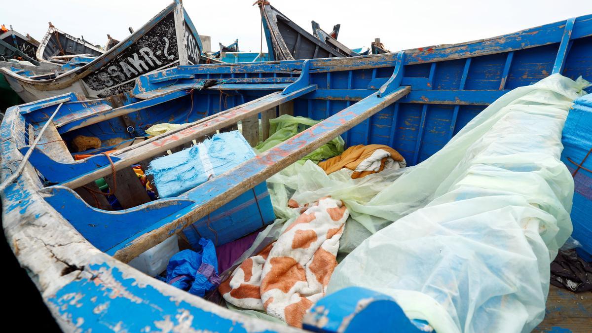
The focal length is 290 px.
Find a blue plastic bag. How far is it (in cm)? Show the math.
Position in the image: (195, 270)
Endpoints: (168, 283), (215, 256)
Size in the image = sqrt((215 - 168)**2 + (283 - 256)**2) = 54 px
Real size ~ 28.5 cm
Depth = focal length * real size / size in the image = 290 * 28.5 / 54 = 153.1 cm
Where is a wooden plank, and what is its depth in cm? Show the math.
Position in the image: (254, 171)
Endpoints: (115, 255), (408, 86)
Size in the image = sqrt((408 - 115)**2 + (255 - 86)**2) = 338 px
Real size ~ 150.7 cm
Depth = focal length * real size / size in the image = 290 * 150.7 / 338 = 129.3 cm
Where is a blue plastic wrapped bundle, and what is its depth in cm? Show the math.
Position in the image: (198, 163)
Endpoints: (154, 182), (246, 143)
Size in the image = sqrt((246 - 154)**2 + (182 - 143)**2) = 100 px
Real size ~ 54.1 cm
Depth = focal length * real size / size in the image = 290 * 54.1 / 100 = 156.9 cm
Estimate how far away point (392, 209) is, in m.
1.563
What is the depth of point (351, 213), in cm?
180.3
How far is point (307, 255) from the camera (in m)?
1.559
